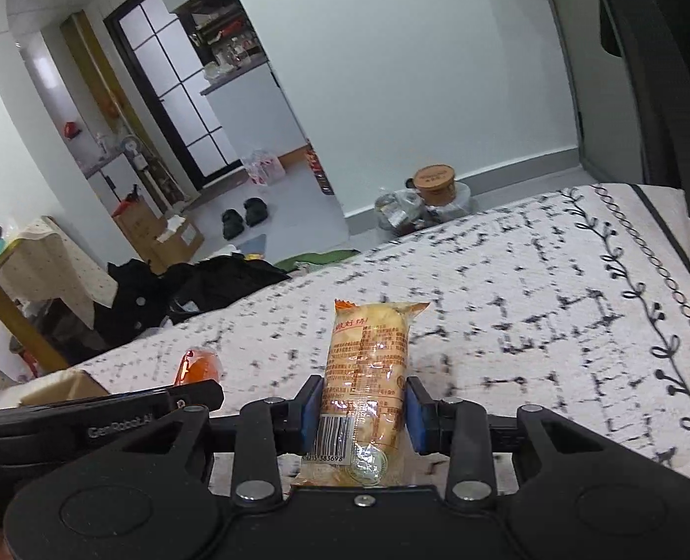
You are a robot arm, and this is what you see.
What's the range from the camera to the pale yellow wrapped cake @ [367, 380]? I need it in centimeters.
13cm.

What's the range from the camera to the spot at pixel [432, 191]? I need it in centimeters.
110cm.

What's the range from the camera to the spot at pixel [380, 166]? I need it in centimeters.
124cm.

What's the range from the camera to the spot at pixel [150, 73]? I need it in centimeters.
244cm.

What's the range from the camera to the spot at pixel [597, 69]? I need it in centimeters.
76cm.

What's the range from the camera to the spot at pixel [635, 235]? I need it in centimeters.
20cm.

